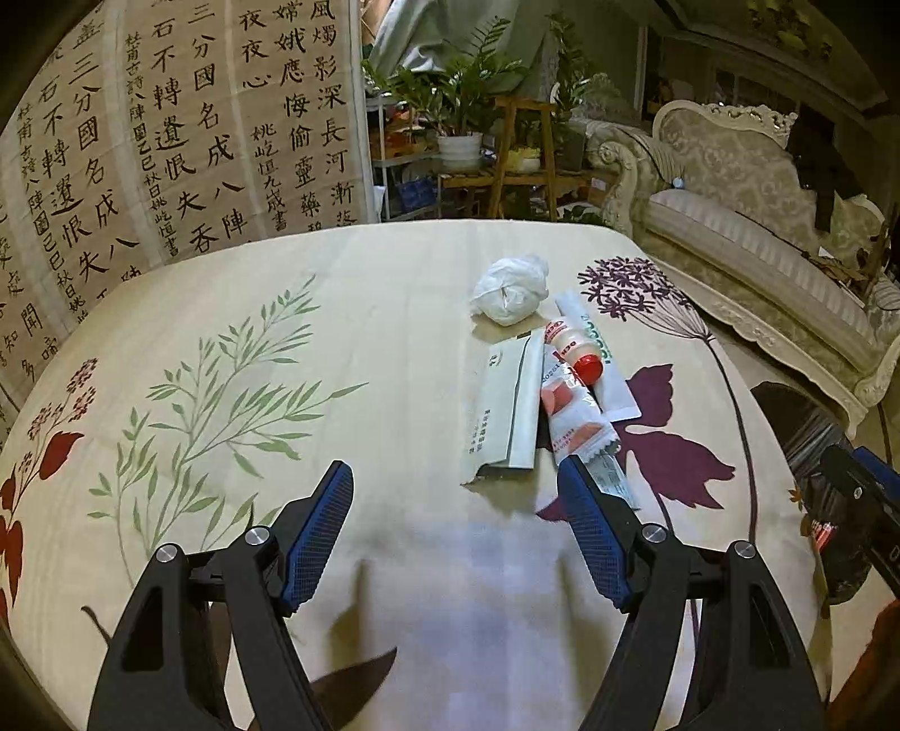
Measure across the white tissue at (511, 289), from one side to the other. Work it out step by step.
True size ≈ 4.1 cm
Edges: (487, 269), (536, 310)
Size in the image = √((536 − 487)² + (310 − 269)²) = 64 px
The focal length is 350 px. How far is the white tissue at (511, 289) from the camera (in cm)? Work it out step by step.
Depth = focal length × true size ÷ size in the image = 350 × 4.1 ÷ 64 = 22.4 cm
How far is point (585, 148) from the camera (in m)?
1.260
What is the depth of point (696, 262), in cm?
114.7
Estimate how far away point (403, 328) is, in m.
0.225
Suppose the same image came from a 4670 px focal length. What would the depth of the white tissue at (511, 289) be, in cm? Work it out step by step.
Depth = focal length × true size ÷ size in the image = 4670 × 4.1 ÷ 64 = 299.2 cm
